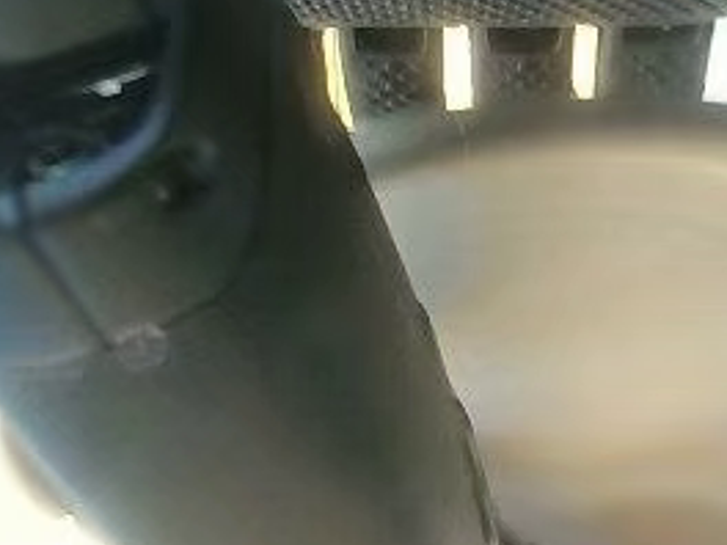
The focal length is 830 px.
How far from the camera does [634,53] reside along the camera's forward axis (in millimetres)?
106

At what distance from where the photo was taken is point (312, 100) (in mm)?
64

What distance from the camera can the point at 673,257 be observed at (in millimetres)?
131

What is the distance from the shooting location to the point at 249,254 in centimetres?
6.2

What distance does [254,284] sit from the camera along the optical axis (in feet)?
0.21

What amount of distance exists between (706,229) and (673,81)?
0.092 feet

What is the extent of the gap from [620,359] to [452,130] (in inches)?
2.89

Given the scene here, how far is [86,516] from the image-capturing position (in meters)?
0.08

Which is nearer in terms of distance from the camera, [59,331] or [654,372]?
[59,331]

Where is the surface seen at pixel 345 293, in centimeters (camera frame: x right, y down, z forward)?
(-0.1, 0.2, 6.9)

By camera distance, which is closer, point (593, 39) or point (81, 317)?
point (81, 317)

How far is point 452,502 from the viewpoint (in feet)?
0.28

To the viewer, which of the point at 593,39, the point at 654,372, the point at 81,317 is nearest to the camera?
the point at 81,317

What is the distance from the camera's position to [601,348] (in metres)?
0.16

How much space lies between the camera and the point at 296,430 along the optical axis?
7.1 cm

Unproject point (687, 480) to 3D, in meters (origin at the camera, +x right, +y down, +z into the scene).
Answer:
(0.086, 0.055, 0.211)

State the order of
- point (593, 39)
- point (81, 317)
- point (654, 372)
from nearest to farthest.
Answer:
point (81, 317) → point (593, 39) → point (654, 372)

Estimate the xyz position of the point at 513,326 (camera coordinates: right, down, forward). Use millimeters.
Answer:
(27, 10, 147)

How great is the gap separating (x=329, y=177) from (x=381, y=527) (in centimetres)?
3.6

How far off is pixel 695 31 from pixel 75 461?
3.35 inches

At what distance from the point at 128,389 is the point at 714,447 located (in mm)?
173

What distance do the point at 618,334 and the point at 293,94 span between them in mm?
109
